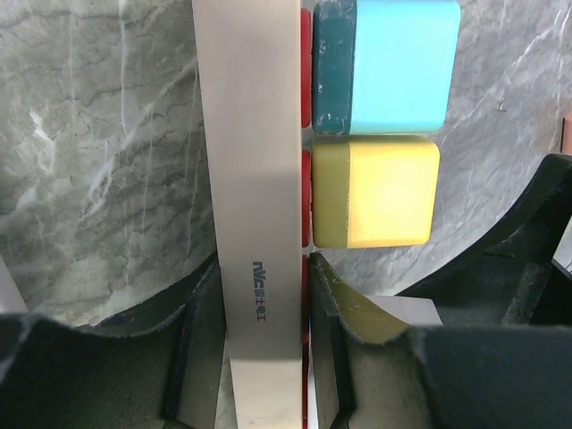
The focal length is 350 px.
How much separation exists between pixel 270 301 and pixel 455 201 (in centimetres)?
19.9

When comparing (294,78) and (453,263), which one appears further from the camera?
(453,263)

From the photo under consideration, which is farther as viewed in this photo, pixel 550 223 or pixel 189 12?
pixel 550 223

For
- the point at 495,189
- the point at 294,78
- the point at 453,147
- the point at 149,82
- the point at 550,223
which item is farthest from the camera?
the point at 495,189

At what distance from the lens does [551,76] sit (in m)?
0.291

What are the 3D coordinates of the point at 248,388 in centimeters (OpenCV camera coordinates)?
(-1.5, 7.0, 14.2)

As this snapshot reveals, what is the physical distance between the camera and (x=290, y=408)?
0.481 ft

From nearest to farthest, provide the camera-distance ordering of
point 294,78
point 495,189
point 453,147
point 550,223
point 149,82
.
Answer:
point 294,78 < point 149,82 < point 550,223 < point 453,147 < point 495,189

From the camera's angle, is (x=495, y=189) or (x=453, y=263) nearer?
(x=453, y=263)

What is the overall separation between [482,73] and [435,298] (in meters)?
0.160

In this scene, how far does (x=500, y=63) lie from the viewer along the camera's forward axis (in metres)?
0.242

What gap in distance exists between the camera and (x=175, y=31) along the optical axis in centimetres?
12.3

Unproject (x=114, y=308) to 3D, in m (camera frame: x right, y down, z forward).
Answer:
(-0.069, 0.037, 0.141)

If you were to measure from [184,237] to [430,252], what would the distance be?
0.195m

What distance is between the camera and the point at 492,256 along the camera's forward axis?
168 millimetres

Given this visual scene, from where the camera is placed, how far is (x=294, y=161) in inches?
4.22

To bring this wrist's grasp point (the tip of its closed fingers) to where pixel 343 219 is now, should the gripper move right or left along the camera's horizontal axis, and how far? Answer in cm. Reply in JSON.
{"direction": "right", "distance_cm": 2.8}

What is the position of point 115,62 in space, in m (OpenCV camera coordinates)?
(-0.056, -0.052, 0.115)

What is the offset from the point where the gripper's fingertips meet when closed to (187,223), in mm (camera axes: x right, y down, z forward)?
(-35, -15, -2)

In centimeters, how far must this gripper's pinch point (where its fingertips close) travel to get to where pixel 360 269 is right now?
9.5

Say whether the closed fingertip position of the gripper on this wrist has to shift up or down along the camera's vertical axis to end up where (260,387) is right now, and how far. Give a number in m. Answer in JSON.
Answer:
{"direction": "down", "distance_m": 0.052}

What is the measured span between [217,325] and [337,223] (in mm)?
55

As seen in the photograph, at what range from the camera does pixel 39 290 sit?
124mm

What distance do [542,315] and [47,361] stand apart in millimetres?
205

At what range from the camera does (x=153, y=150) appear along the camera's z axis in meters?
0.131

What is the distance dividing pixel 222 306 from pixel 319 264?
36mm

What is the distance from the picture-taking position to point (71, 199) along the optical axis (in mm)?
121
